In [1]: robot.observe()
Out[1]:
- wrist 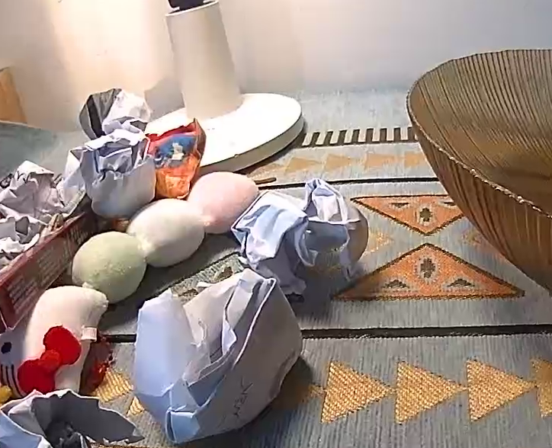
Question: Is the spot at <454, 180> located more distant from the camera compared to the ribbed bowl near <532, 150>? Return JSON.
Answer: {"answer": false}

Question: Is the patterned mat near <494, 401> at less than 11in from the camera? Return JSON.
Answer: {"answer": true}

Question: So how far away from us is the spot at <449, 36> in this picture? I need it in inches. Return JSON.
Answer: {"answer_in": 15.9}

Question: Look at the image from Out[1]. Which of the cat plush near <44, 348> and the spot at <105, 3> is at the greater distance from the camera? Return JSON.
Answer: {"answer": "spot at <105, 3>"}

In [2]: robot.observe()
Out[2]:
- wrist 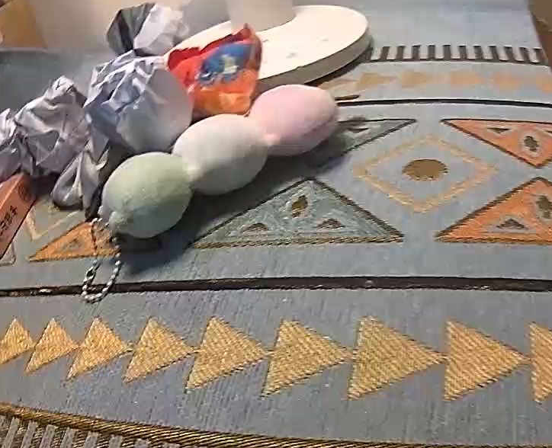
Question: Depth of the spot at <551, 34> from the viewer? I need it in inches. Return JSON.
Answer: {"answer_in": 5.1}

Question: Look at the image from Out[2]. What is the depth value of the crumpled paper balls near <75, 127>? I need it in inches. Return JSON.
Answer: {"answer_in": 10.3}

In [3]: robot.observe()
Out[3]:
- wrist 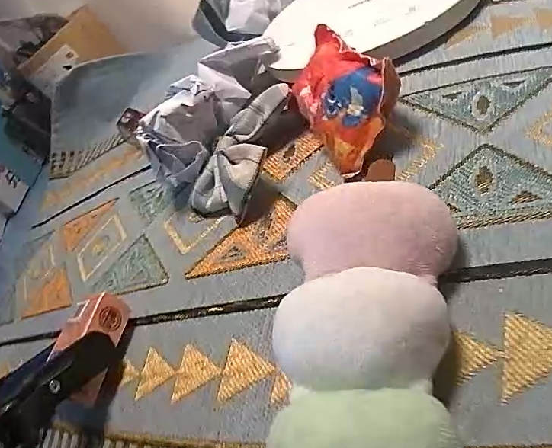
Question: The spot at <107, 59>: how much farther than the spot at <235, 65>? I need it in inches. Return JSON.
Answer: {"answer_in": 6.0}

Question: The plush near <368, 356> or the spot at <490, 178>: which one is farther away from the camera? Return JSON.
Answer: {"answer": "spot at <490, 178>"}

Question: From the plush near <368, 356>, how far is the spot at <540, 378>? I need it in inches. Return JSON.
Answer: {"answer_in": 2.1}

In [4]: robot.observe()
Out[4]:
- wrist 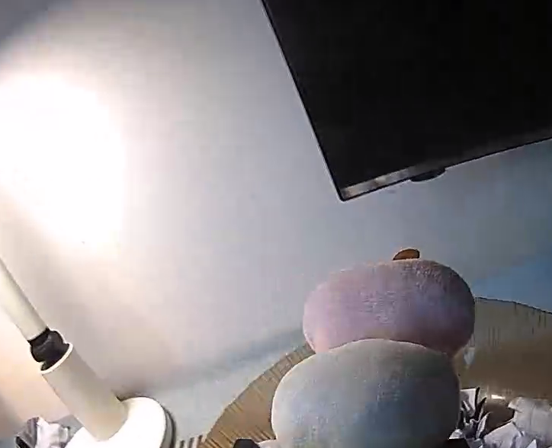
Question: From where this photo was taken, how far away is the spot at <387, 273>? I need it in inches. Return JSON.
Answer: {"answer_in": 5.7}

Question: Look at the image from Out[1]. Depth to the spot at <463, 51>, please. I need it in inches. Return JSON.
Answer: {"answer_in": 16.1}

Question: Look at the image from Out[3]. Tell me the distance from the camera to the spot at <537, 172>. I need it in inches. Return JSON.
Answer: {"answer_in": 6.2}

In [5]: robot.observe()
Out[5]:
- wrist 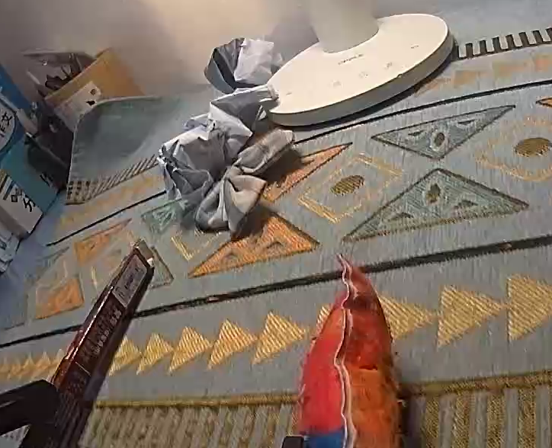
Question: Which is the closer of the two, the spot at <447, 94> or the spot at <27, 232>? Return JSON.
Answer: {"answer": "spot at <447, 94>"}

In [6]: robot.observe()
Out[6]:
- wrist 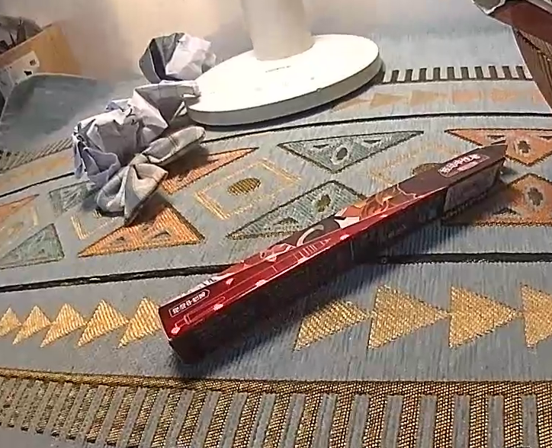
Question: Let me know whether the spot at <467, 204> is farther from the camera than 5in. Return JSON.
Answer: {"answer": true}

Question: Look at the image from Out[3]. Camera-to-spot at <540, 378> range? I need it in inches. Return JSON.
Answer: {"answer_in": 4.5}

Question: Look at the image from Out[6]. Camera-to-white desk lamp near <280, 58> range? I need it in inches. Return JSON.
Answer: {"answer_in": 15.3}

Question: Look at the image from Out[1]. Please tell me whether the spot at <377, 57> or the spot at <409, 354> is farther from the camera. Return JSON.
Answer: {"answer": "spot at <377, 57>"}

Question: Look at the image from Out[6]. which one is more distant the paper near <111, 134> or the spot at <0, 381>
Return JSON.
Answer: {"answer": "paper near <111, 134>"}

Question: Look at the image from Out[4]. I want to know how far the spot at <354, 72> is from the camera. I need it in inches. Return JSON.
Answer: {"answer_in": 11.6}

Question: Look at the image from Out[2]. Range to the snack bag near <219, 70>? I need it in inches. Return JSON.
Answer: {"answer_in": 9.3}

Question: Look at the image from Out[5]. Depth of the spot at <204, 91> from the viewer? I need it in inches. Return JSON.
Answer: {"answer_in": 21.5}

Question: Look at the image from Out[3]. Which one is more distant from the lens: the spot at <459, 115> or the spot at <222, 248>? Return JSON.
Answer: {"answer": "spot at <222, 248>"}

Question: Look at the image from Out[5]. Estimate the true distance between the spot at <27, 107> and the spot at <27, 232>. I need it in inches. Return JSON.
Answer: {"answer_in": 7.1}

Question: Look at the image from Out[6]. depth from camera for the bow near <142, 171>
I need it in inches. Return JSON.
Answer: {"answer_in": 10.8}

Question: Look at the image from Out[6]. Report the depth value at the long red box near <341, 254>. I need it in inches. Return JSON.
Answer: {"answer_in": 7.1}

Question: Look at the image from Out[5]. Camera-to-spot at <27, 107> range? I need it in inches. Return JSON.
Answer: {"answer_in": 23.8}

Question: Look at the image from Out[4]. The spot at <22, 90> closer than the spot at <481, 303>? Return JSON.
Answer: {"answer": false}

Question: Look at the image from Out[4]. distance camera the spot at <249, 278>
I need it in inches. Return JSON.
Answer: {"answer_in": 18.5}

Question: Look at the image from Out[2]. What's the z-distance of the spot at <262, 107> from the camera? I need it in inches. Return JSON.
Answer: {"answer_in": 8.6}

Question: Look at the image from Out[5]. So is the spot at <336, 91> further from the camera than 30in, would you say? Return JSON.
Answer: {"answer": false}

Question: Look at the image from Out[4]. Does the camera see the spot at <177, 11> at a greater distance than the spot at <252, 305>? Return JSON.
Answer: {"answer": false}

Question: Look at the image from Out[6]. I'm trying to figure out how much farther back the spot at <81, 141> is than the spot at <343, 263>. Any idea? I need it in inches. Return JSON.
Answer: {"answer_in": 4.0}

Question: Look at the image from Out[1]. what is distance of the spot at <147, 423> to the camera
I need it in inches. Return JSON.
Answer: {"answer_in": 6.8}

